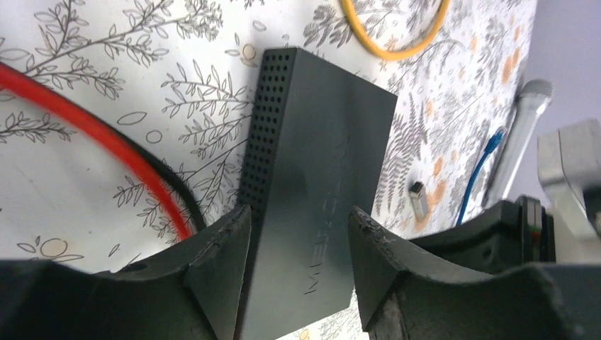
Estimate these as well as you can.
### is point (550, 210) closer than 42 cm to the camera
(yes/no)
Yes.

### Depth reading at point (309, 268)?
Around 18.0 cm.

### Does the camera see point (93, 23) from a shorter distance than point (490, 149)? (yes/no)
Yes.

